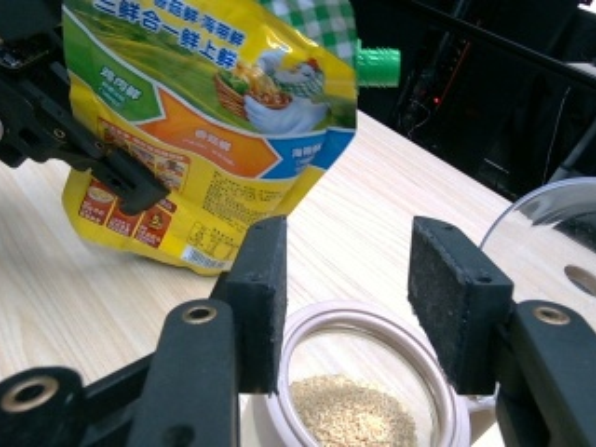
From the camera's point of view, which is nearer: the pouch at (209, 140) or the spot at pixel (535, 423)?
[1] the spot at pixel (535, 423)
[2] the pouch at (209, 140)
[1] the spot at pixel (535, 423)
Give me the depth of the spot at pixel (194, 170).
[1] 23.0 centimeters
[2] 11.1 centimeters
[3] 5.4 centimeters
[1] 23.0 centimeters
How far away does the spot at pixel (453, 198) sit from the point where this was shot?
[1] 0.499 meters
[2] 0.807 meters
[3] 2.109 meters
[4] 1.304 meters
[1] 0.499 meters
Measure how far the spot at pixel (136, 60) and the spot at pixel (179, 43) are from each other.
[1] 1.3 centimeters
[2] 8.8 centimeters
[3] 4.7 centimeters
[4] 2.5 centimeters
[4] 2.5 centimeters
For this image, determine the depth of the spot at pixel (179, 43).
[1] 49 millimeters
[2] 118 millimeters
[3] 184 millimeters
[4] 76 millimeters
[3] 184 millimeters
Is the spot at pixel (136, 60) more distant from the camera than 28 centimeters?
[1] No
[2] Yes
[1] No
